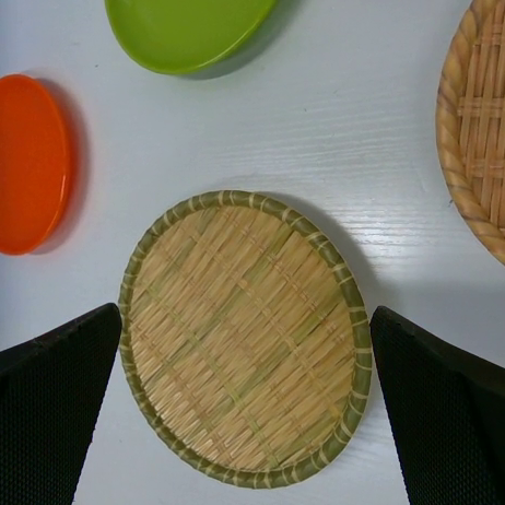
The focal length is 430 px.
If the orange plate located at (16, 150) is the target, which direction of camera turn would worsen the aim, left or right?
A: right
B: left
A: right
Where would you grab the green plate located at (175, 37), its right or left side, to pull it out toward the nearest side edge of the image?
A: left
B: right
A: left
